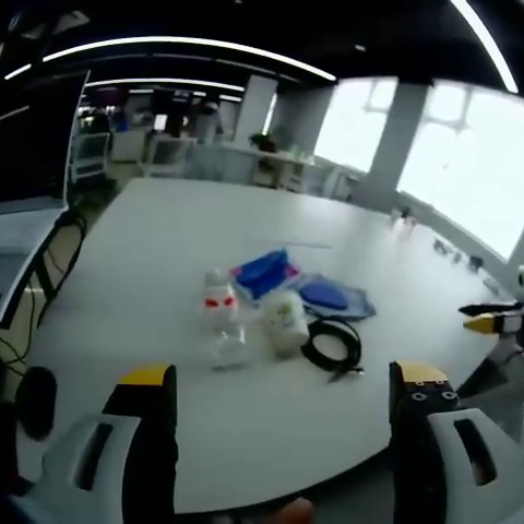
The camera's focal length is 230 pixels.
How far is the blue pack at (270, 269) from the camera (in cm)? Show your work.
Real size ≈ 12.4 cm
Edge pixels: (239, 288), (290, 257)
Size in the image = √((290 − 239)² + (288 − 257)²) = 60 px
Distance = focal length × real size / size in the image = 230 × 12.4 / 60 = 47.5 cm
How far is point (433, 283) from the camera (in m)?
0.74
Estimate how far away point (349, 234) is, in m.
0.91
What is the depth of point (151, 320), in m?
0.33
